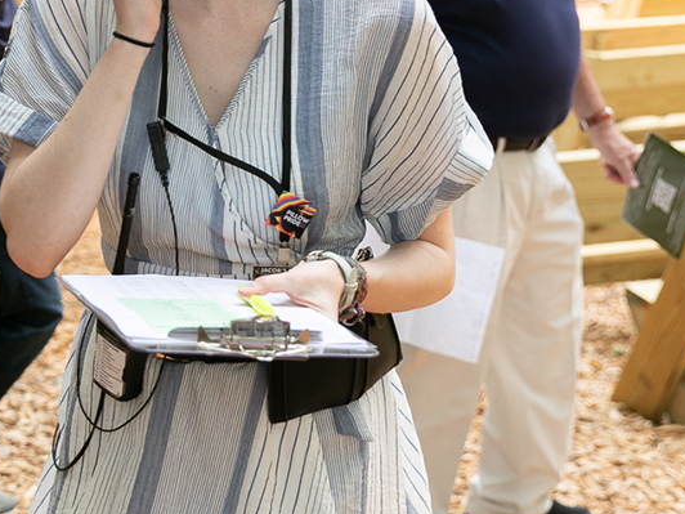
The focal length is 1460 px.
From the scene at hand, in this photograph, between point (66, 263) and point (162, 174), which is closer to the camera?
point (162, 174)

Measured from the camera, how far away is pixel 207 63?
1.82 m

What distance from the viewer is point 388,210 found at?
6.35 feet

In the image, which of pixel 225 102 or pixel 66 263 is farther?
pixel 66 263

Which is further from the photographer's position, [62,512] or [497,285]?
[497,285]

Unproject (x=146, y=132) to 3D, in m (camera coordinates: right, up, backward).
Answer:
(-0.24, 0.16, -1.79)

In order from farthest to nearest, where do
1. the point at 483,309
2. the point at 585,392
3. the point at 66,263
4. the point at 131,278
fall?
the point at 66,263, the point at 585,392, the point at 483,309, the point at 131,278

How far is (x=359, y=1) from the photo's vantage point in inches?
72.9

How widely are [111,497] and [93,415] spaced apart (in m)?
0.11

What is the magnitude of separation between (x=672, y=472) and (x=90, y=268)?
259 cm

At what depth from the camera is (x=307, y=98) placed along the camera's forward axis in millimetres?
1813

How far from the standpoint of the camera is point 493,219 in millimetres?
3333

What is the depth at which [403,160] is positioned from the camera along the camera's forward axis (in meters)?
1.89

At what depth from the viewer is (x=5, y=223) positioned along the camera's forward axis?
180 centimetres

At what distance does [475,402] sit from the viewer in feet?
11.3

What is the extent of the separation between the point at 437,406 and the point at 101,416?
64.8 inches

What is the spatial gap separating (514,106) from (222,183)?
5.24 feet

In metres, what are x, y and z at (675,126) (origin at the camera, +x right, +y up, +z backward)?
(1.21, 0.48, -5.46)

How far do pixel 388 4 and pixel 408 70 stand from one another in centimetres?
9

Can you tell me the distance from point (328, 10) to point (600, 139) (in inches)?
84.1

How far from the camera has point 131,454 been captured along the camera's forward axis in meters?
1.84

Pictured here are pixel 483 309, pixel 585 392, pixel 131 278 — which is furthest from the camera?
pixel 585 392

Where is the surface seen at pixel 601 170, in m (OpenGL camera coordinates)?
(0.85, 0.29, -4.91)
